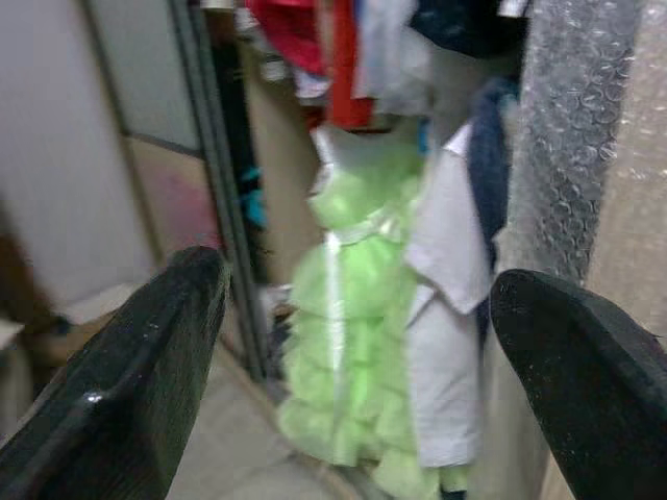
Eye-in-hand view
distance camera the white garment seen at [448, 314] 51.6 centimetres from the camera.
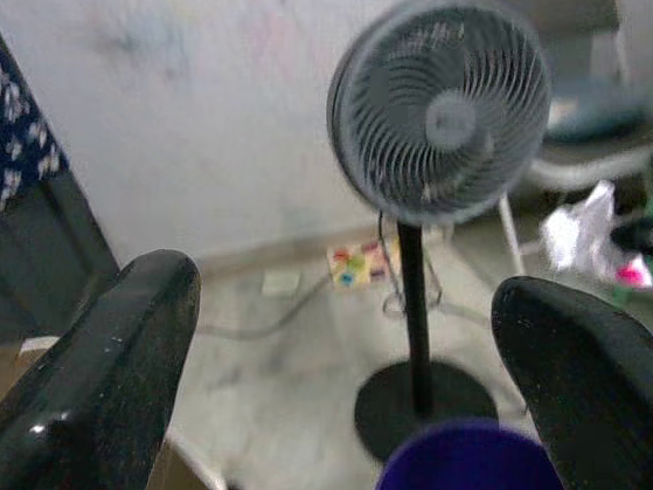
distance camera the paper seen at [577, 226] 35.5 centimetres from the camera.
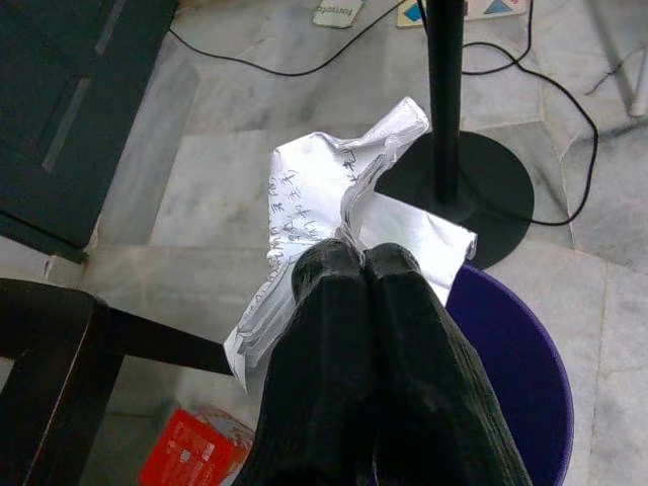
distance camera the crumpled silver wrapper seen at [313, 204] 12.3 centimetres from the camera.
